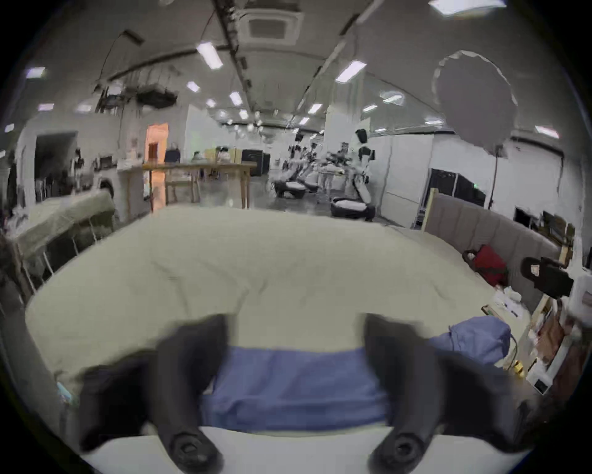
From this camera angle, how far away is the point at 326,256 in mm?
567

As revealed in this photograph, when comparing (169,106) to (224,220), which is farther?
(169,106)

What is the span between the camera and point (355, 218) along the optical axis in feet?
8.555

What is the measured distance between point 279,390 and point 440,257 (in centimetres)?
98.1

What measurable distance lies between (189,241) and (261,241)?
9.79 inches

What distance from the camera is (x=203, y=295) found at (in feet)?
1.040

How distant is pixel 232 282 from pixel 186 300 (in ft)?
0.372

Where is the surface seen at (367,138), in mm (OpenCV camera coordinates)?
(1093, -1533, 2277)

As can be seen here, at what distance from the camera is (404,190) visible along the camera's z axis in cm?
271.8

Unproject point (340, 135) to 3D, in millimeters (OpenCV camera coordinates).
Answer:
(1484, -3404, 5092)

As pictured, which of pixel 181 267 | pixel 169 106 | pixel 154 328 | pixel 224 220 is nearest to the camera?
pixel 154 328

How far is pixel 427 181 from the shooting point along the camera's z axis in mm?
2232

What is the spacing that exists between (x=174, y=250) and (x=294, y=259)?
1.219 feet

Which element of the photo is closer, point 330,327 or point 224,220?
point 330,327

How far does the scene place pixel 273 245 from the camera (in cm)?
58.0

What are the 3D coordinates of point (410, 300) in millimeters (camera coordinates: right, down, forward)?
(316, 174, 401)

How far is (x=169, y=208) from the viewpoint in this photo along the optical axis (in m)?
0.780

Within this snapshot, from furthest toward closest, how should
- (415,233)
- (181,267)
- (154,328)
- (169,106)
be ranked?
1. (169,106)
2. (415,233)
3. (181,267)
4. (154,328)

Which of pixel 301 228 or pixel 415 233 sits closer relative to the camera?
pixel 301 228

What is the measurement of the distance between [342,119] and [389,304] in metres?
6.247

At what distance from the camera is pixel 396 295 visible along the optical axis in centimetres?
41.5

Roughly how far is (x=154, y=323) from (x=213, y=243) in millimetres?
340

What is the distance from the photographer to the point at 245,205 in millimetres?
1873
